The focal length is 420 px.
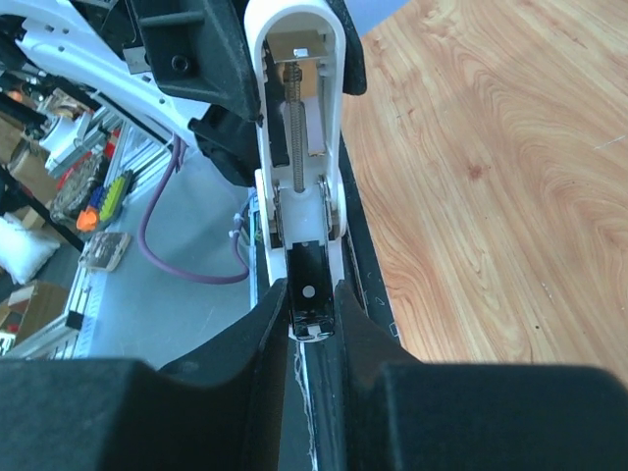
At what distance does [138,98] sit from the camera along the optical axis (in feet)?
1.364

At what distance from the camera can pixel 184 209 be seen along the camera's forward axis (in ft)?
2.281

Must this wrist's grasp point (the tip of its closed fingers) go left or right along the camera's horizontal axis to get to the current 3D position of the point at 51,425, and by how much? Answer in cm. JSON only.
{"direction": "left", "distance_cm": 1.9}

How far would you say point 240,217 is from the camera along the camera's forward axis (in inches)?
22.63

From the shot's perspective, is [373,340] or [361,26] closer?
[373,340]

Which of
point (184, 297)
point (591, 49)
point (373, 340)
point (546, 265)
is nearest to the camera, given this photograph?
point (373, 340)

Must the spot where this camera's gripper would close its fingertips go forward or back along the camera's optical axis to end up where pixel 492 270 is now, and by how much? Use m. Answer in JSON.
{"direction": "forward", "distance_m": 0.176}

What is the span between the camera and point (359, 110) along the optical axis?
53.7 cm

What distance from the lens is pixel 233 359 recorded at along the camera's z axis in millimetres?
80

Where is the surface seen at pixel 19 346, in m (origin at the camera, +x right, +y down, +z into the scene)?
(-0.530, 0.200, 0.776)

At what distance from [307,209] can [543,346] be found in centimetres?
22.5

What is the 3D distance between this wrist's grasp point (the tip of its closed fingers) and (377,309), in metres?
0.238

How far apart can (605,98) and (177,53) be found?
13.58 inches

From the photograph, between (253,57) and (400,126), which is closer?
(253,57)

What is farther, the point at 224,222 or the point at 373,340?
the point at 224,222

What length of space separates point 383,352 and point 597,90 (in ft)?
1.225

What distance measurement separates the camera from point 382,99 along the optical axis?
51.9 cm

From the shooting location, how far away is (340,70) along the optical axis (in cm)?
10.3

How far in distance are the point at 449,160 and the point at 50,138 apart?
1.278 metres

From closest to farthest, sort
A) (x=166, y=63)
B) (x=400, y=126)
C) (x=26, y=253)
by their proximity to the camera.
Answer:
(x=166, y=63) → (x=400, y=126) → (x=26, y=253)

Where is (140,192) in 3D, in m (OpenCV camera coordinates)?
(-0.340, -0.084, 0.844)

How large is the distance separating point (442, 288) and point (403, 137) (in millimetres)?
191

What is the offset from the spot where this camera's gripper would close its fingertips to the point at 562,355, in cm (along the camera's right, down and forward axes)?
(16.2, 6.0, 11.8)

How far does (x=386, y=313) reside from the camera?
368 millimetres

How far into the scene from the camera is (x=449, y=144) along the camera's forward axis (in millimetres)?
415

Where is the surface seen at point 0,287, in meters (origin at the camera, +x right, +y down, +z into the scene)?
(-2.881, 0.483, 3.972)

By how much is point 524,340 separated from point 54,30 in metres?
0.490
